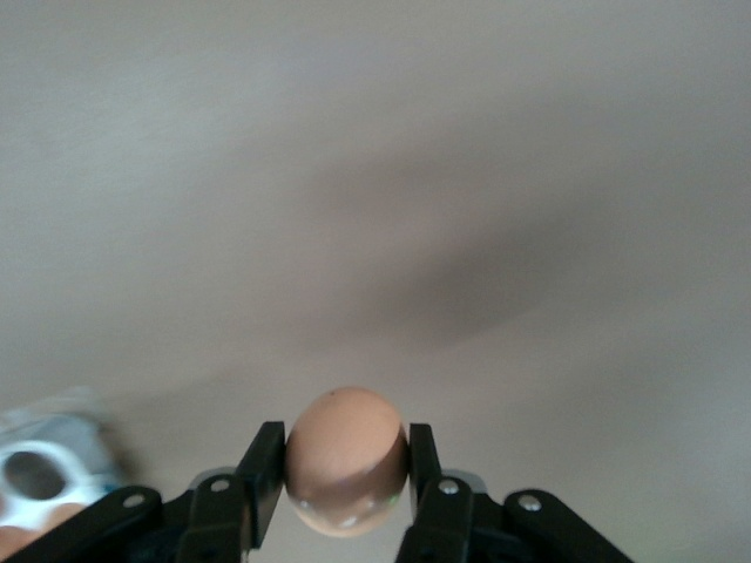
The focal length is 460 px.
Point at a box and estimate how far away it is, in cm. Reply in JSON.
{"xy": [42, 468], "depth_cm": 27.3}
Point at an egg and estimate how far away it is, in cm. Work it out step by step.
Pixel: (345, 461)
Edges: (346, 387), (346, 536)
Apparent size = 536 − 387 = 149 px
Actual size ≈ 4.8 cm
Depth = focal length × actual size ÷ apparent size = 460 × 4.8 ÷ 149 = 14.8 cm
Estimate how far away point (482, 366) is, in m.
0.32
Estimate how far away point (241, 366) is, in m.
0.30
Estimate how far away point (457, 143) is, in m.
0.27
